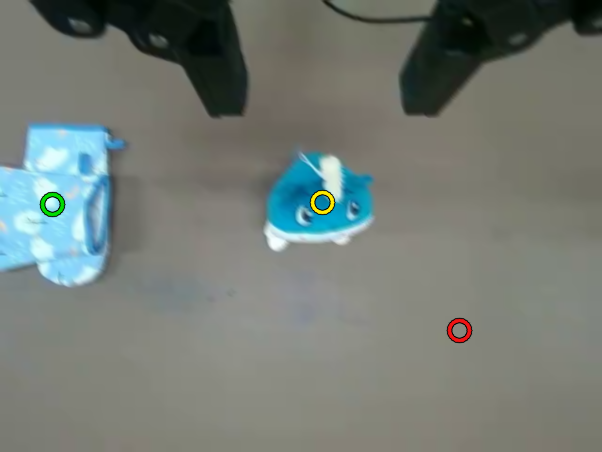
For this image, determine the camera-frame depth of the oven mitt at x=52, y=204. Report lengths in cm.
Roughly 56 centimetres
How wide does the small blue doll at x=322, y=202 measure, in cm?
Roughly 13 centimetres
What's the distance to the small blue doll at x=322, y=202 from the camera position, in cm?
Roughly 44 centimetres
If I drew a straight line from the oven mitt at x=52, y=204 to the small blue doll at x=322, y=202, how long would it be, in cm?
Roughly 43 centimetres
